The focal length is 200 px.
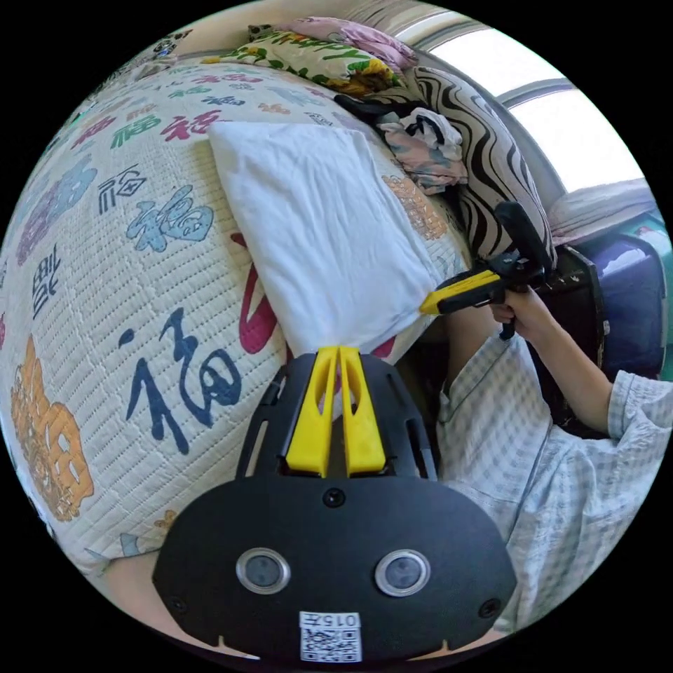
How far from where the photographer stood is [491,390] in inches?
9.75

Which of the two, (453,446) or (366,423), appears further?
(453,446)

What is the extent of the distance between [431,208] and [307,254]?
1.292 feet

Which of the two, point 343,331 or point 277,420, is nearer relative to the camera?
point 277,420

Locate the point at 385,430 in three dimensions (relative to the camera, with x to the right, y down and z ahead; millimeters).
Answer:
(18, 34, 71)

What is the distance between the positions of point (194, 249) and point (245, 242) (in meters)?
0.05

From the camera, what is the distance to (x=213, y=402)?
128mm

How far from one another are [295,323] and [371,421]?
11.2 cm

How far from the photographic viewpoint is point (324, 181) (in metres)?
0.21

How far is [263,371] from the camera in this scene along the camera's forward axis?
15.4 centimetres

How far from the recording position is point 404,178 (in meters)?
0.36

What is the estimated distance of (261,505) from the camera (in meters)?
0.04

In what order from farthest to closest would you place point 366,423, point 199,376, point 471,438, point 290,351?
point 471,438 → point 290,351 → point 199,376 → point 366,423

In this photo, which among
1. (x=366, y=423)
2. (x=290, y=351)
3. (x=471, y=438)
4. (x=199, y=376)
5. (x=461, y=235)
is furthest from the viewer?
(x=461, y=235)

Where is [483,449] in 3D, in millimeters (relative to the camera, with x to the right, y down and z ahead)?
(186, 137, 195)

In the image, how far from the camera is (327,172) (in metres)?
0.22

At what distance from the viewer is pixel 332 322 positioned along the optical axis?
0.598 ft

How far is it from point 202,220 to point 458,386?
416 millimetres

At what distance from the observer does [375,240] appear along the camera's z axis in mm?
240

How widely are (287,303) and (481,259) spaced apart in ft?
1.80

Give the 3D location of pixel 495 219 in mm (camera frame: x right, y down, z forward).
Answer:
(405, -322, 357)

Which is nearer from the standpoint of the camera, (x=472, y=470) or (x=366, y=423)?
(x=366, y=423)
